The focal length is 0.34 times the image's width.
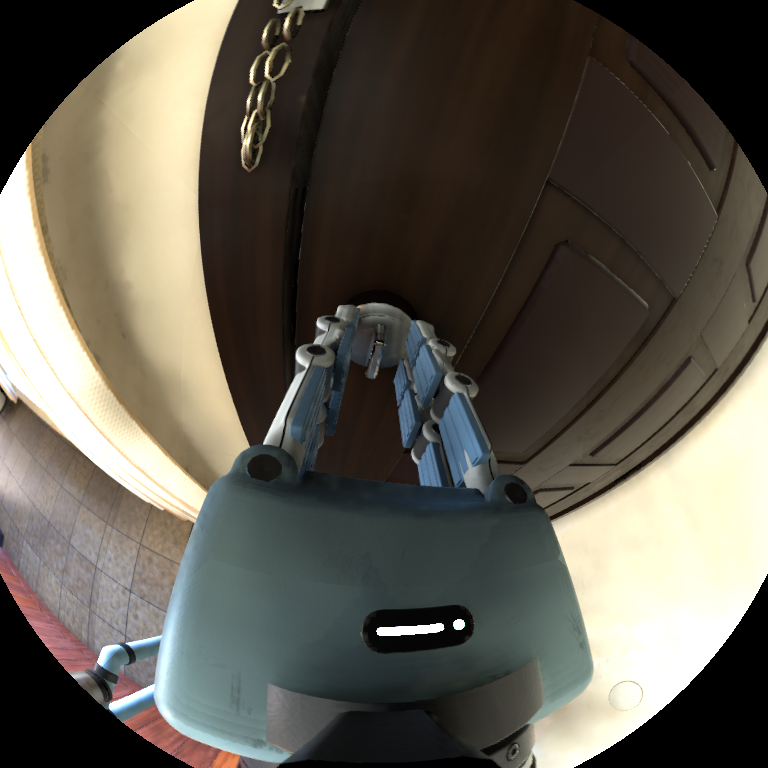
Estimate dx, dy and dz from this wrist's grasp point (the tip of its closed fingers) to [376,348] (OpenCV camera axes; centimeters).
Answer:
(-0.1, -0.9, 0.7)

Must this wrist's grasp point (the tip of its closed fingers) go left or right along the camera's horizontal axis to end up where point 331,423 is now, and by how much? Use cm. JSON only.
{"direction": "left", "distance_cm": 2.2}

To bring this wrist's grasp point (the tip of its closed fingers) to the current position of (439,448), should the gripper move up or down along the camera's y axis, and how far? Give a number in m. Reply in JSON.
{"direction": "down", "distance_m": 0.041}

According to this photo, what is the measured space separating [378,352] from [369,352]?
0.041 ft

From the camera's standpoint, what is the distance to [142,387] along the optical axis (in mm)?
263

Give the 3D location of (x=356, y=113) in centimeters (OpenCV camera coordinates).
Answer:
(-1.5, -14.7, 8.4)

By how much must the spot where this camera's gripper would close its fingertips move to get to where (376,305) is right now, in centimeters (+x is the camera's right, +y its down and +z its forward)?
(-0.2, -3.8, 1.3)

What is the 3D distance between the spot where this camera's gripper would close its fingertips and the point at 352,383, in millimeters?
96

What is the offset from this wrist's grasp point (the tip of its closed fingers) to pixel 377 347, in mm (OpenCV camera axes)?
(-1, -10, 6)

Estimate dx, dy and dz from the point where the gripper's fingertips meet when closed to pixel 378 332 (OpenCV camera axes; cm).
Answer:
(0.0, -2.0, 1.0)

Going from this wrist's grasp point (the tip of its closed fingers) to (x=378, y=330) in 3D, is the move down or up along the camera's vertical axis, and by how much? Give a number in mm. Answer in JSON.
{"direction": "up", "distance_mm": 21}

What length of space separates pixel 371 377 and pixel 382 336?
0.102 ft

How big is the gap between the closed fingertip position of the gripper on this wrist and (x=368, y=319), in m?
0.035

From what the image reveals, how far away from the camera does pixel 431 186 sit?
0.117 meters

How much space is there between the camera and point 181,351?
214mm

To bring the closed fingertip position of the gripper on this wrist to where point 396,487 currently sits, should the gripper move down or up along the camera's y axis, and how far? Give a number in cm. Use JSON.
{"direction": "down", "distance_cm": 3.7}

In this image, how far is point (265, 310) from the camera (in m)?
0.165

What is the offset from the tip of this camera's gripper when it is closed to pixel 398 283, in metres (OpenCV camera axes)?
(0.013, -0.056, 0.018)

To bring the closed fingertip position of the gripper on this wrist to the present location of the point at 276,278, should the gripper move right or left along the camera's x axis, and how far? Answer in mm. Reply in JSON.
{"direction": "left", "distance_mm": 66}

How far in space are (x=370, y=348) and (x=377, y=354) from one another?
0.40 inches
